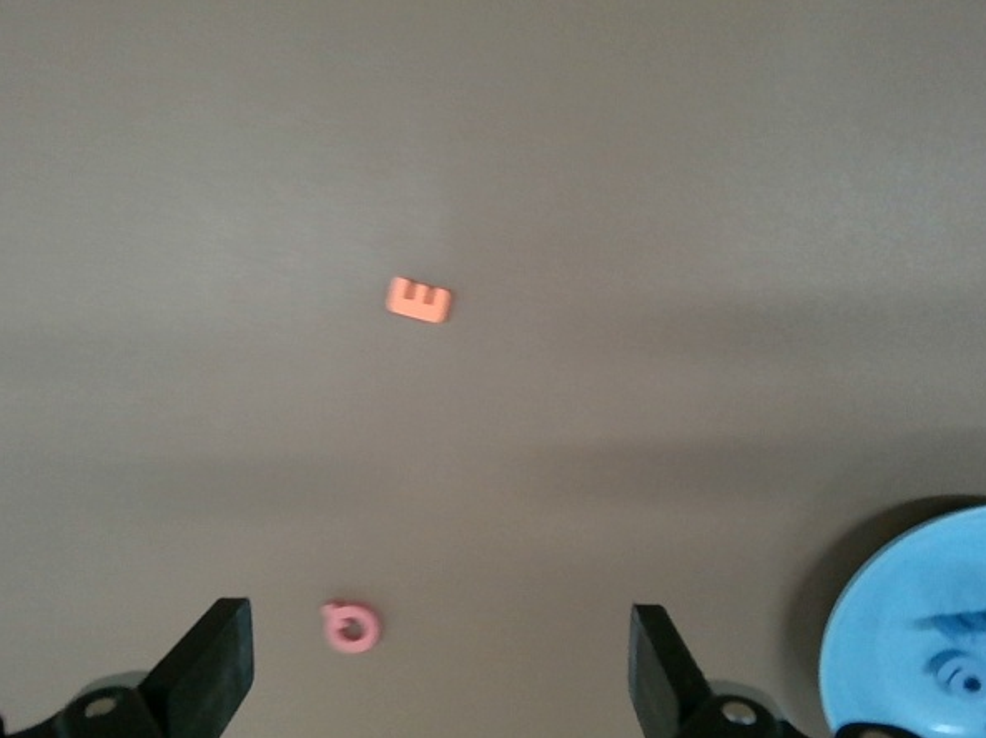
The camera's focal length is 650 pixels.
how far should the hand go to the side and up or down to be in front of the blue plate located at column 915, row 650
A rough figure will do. Roughly 27 cm to the right and 11 cm down.
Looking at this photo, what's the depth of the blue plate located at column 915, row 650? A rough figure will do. Approximately 38 cm.
